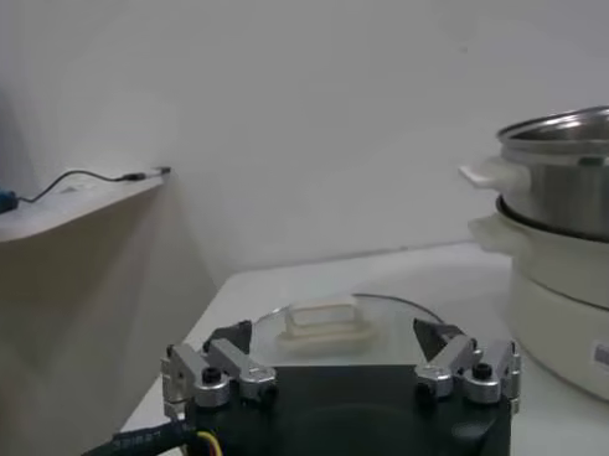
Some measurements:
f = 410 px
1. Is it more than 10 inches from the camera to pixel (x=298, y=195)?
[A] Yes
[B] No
A
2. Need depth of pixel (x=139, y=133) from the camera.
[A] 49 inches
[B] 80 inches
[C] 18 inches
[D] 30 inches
D
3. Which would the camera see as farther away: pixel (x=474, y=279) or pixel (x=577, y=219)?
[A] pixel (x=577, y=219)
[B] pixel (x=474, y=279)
B
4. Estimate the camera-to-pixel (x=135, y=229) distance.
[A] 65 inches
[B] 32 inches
B
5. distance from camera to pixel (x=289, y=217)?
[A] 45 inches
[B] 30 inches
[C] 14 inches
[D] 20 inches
B
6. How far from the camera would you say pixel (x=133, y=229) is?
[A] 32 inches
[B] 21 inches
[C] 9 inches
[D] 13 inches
A
